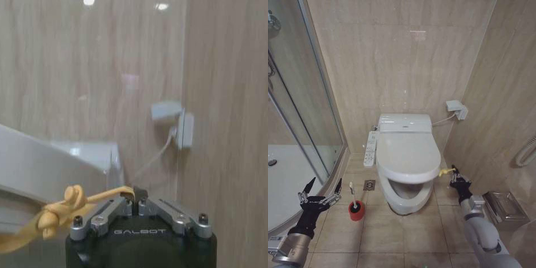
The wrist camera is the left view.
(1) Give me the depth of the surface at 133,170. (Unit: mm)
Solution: Approx. 789 mm
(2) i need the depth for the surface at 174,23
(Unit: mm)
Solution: Approx. 756 mm
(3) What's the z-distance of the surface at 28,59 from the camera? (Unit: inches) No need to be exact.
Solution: Approx. 29 in
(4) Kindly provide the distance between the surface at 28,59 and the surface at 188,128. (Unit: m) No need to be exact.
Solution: Approx. 0.65 m
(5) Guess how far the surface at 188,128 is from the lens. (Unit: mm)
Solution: Approx. 655 mm
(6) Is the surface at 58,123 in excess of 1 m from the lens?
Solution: No
